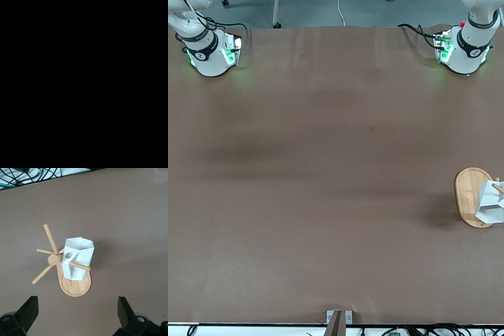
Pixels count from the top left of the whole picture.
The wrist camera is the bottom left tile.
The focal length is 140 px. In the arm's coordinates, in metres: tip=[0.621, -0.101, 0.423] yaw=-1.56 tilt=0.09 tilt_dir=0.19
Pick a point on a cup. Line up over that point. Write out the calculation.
Cup: pixel (78, 257)
Going straight down, the gripper lands at: (84, 275)
Gap right in the picture ≈ -0.011 m
Gap up in the picture ≈ 0.052 m
Picture right, in the arm's axes = (cos(yaw), sin(yaw)) = (cos(-1.56), sin(-1.56)) = (0.011, -1.000)
Picture up, in the arm's axes = (-sin(yaw), cos(yaw)) = (1.000, 0.011)
Move = gap right · picture right + gap up · picture up = -0.011 · (0.011, -1.000) + 0.052 · (1.000, 0.011) = (0.052, 0.012) m
New position = tip + move = (0.621, -0.101) + (0.052, 0.012) = (0.673, -0.089) m
Length of the move = √(0.052² + 0.012²) = 0.053 m
Lined up before the move (within 0.02 m)? 0.053 ≥ 0.02, so no
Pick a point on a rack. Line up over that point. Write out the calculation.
Rack: pixel (75, 288)
Going straight down, the gripper lands at: (84, 275)
Gap right in the picture ≈ -0.048 m
Gap up in the picture ≈ -0.092 m
Picture right, in the arm's axes = (cos(yaw), sin(yaw)) = (cos(-1.56), sin(-1.56)) = (0.011, -1.000)
Picture up, in the arm's axes = (-sin(yaw), cos(yaw)) = (1.000, 0.011)
Move = gap right · picture right + gap up · picture up = -0.048 · (0.011, -1.000) + (-0.092) · (1.000, 0.011) = (-0.093, 0.047) m
New position = tip + move = (0.621, -0.101) + (-0.093, 0.047) = (0.528, -0.054) m
Length of the move = √((-0.093)² + 0.047²) = 0.104 m
Lined up before the move (within 0.02 m)? 0.104 ≥ 0.02, so no
